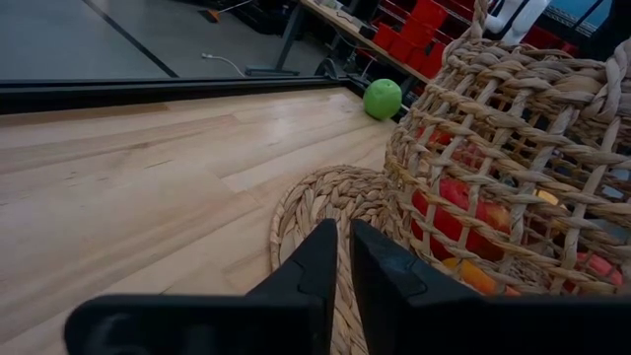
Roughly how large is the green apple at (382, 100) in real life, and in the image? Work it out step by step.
Real span ≈ 8.4 cm
Edges: (382, 79), (382, 119)
Span in the image = 119 - 79 = 40 px
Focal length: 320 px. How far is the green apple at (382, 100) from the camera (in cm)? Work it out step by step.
Distance = focal length · real span / span in the image = 320 · 8.4 / 40 = 67.2 cm
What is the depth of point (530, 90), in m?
0.188
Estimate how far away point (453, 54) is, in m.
0.254
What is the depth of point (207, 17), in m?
3.849
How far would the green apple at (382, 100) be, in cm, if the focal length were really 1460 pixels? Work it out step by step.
Distance = focal length · real span / span in the image = 1460 · 8.4 / 40 = 306.6 cm
